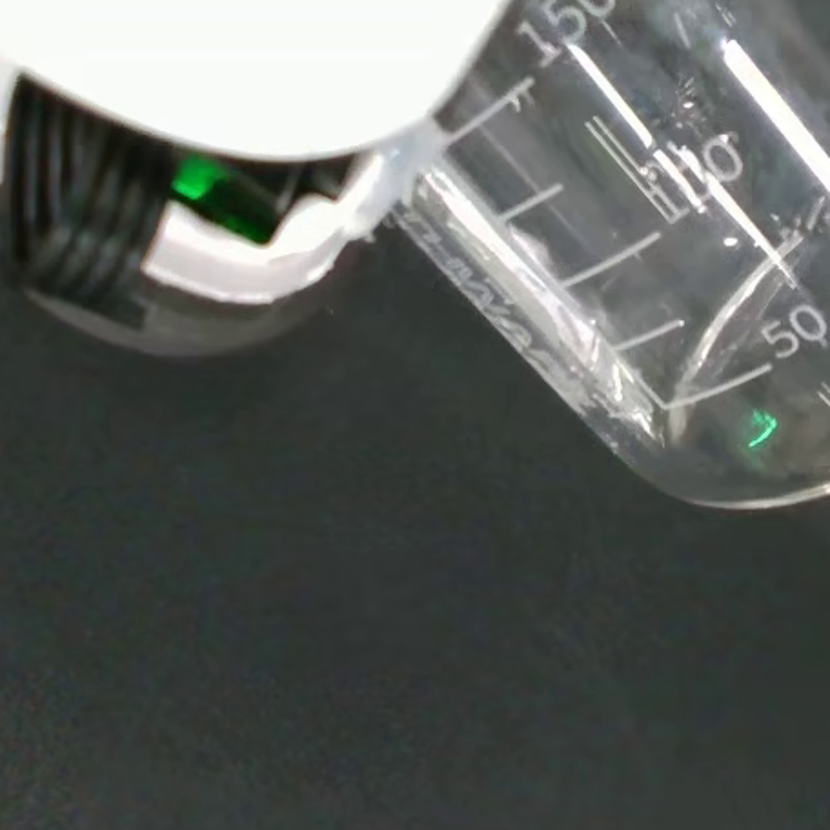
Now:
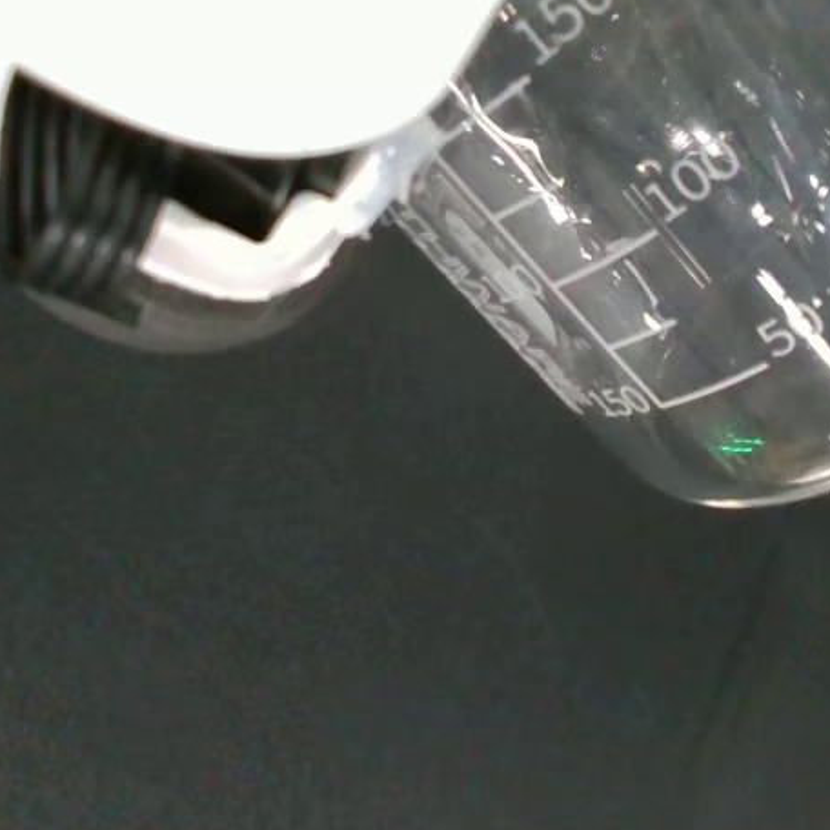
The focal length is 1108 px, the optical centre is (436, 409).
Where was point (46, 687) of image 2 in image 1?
[70, 816]
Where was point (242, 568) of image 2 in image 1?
[287, 681]
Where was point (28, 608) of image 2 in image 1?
[50, 728]
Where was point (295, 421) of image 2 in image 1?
[340, 516]
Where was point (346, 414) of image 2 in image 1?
[397, 507]
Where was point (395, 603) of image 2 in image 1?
[463, 719]
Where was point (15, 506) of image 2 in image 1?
[36, 615]
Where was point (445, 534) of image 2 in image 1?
[516, 639]
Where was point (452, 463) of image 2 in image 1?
[519, 559]
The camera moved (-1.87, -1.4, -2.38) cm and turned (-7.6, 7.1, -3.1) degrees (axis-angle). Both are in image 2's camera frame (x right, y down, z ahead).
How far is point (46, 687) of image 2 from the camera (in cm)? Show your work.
Same point in image 1: (70, 816)
Lens distortion: small
Without the rotation = (70, 816) rotated by (7.6, -7.1, 3.1) degrees = (-90, 648)
Shift in x = -90 - 46 = -136 px
Pixels from centre = -90 - 436 = -526 px
Depth = (focal length × move right - pixels from centre × move ahead) / shift = (1108 × (-1.87) - (-526) × (-2.38)) / (-136) = (-2071.96 - 1251.88) / (-136) = -3323.84 / (-136) = 24.4 cm
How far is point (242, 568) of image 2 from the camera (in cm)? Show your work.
Same point in image 1: (287, 681)
Lens distortion: small
Without the rotation = (287, 681) rotated by (7.6, -7.1, 3.1) degrees = (138, 522)
Shift in x = 138 - 242 = -104 px
Pixels from centre = 138 - 436 = -298 px
Depth = (focal length × move right - pixels from centre × move ahead) / shift = (1108 × (-1.87) - (-298) × (-2.38)) / (-104) = (-2071.96 - 709.24) / (-104) = -2781.2 / (-104) = 26.7 cm
